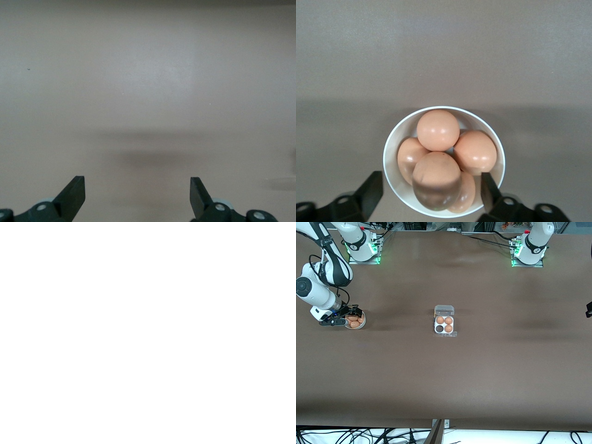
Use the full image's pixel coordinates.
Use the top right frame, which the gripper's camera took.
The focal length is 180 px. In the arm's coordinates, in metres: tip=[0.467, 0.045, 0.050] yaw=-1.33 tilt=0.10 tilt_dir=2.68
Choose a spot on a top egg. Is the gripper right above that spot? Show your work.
Top egg: at (437, 178)
Going straight down, the gripper lands at: (433, 176)
Offset right in the picture ~ 0.005 m
Offset up in the picture ~ 0.009 m
Picture right, in the arm's axes = (cos(yaw), sin(yaw)) = (cos(-1.33), sin(-1.33)) = (0.238, -0.971)
Picture up, in the arm's axes = (-sin(yaw), cos(yaw)) = (0.971, 0.238)
Move = offset right * picture right + offset up * picture up = 0.005 * (0.238, -0.971) + 0.009 * (0.971, 0.238) = (0.010, -0.003) m
Goal = tip + move = (0.467, 0.045) + (0.010, -0.003) = (0.477, 0.042) m
Distance to move = sqrt(0.010**2 + (-0.003)**2) = 0.010 m
Lined up (within 0.02 m)? 0.010 < 0.02, so yes
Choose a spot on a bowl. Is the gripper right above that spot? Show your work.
Bowl: at (388, 154)
Going straight down, the gripper lands at: (433, 176)
Offset right in the picture ~ -0.047 m
Offset up in the picture ~ 0.013 m
Picture right, in the arm's axes = (cos(yaw), sin(yaw)) = (cos(-1.33), sin(-1.33)) = (0.238, -0.971)
Picture up, in the arm's axes = (-sin(yaw), cos(yaw)) = (0.971, 0.238)
Move = offset right * picture right + offset up * picture up = -0.047 * (0.238, -0.971) + 0.013 * (0.971, 0.238) = (0.001, 0.049) m
Goal = tip + move = (0.467, 0.045) + (0.001, 0.049) = (0.468, 0.094) m
Distance to move = sqrt(0.001**2 + 0.049**2) = 0.049 m
Lined up (within 0.02 m)? 0.049 >= 0.02, so no
